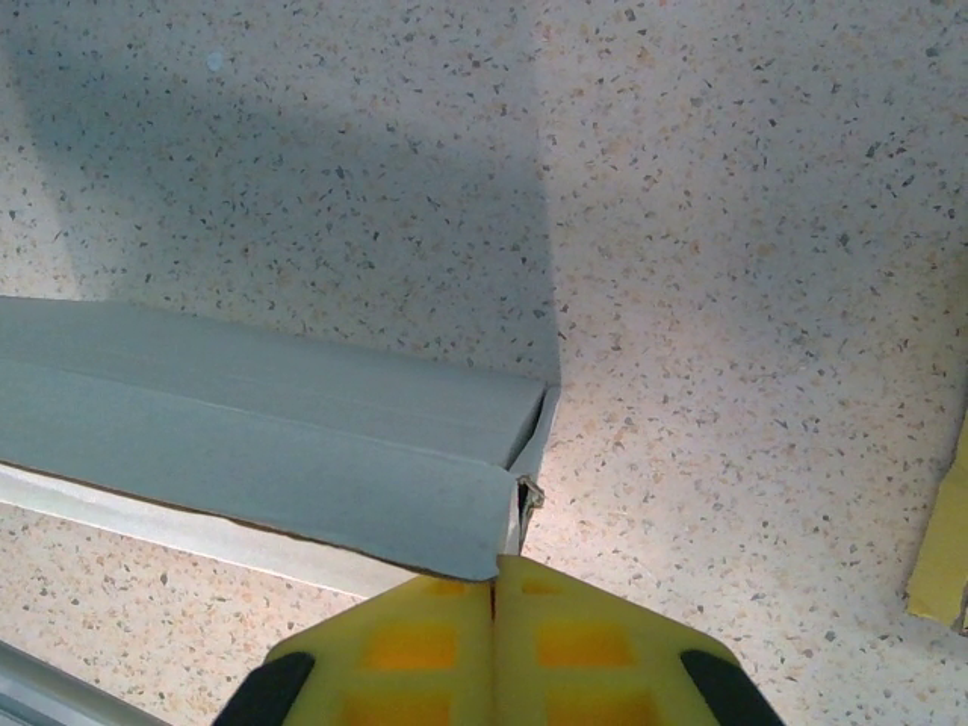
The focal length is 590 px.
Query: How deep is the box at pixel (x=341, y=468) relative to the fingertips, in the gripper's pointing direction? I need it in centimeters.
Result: 1.8 cm
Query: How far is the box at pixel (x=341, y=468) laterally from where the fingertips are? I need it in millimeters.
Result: left 27 mm
